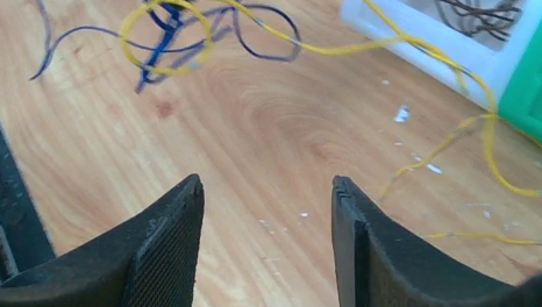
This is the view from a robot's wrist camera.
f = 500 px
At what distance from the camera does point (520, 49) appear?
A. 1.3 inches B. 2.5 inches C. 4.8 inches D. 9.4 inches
D
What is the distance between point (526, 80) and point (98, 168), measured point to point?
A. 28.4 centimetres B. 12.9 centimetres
A
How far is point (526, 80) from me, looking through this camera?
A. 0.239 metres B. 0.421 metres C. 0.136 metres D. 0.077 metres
A
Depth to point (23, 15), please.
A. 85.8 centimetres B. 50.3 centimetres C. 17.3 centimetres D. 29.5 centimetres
B
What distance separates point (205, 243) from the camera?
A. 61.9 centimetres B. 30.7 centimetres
B
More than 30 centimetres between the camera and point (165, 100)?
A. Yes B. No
A
